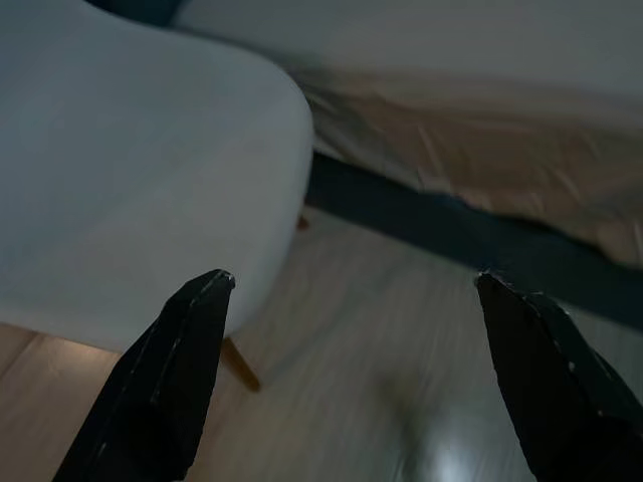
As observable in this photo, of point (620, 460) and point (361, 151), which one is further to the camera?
point (361, 151)

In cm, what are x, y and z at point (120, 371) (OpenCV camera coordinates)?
(-3.6, 2.3, 7.1)

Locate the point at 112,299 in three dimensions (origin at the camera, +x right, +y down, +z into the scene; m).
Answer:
(-0.215, 0.060, 0.414)

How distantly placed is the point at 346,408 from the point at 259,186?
46.0cm

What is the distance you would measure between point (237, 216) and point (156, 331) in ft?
1.288

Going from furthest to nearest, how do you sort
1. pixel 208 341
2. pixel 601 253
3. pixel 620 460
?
pixel 601 253 > pixel 208 341 > pixel 620 460

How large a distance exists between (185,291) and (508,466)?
2.451ft

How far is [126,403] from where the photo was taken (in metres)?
0.065

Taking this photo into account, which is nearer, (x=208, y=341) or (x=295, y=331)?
(x=208, y=341)

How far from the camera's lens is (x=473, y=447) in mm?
678

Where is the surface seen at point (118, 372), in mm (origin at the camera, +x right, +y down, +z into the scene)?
(-36, 23, 71)

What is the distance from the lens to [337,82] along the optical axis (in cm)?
59.5

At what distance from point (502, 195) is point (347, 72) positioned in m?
0.290

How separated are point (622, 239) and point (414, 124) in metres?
0.326

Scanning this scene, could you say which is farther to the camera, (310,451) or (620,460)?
(310,451)

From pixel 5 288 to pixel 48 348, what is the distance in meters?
0.513

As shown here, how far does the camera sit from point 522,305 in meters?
0.086

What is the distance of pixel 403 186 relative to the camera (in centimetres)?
71.3

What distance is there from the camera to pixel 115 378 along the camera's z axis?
7.0 centimetres

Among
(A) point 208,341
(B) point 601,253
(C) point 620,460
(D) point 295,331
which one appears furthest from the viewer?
(D) point 295,331

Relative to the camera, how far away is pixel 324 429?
719 millimetres

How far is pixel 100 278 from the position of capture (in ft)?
1.392

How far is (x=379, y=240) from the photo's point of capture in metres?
0.906
